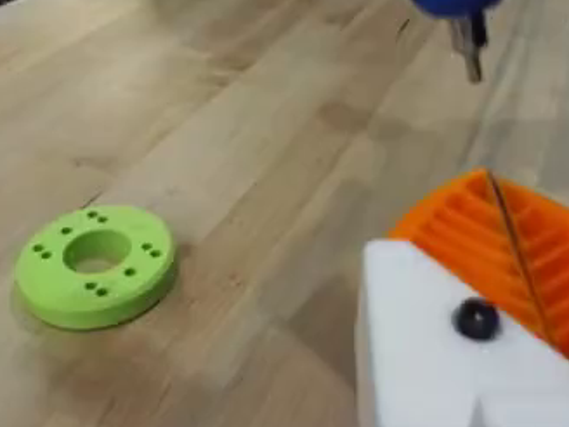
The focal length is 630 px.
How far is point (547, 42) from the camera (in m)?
0.685
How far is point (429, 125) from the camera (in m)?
0.536
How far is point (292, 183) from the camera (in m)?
0.465
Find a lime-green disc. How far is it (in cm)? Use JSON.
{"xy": [94, 262], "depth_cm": 38.6}
